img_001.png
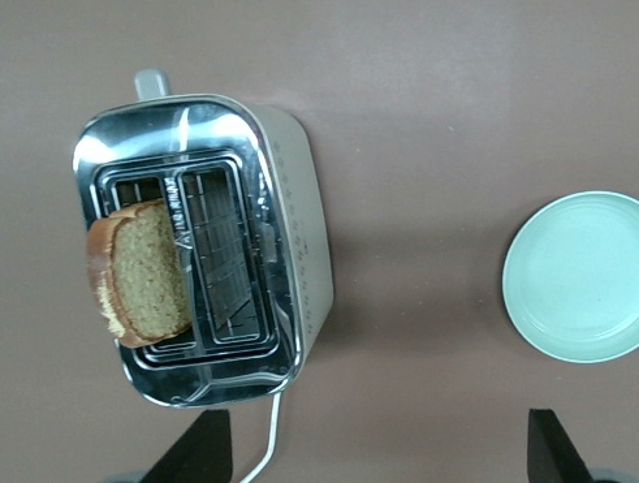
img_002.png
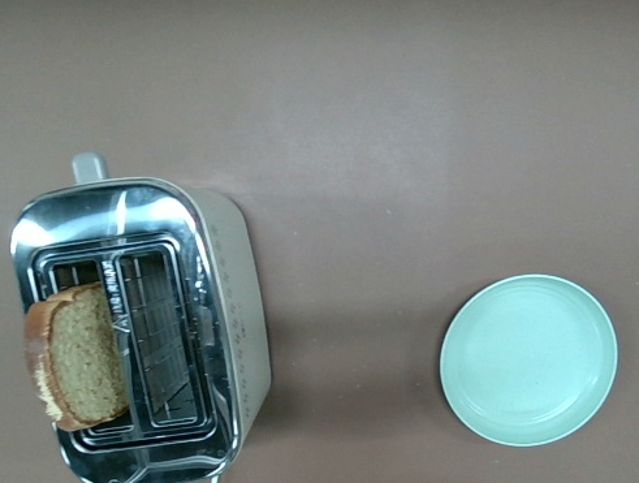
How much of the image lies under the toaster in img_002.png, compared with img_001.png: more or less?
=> Less.
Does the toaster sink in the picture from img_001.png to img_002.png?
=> Yes.
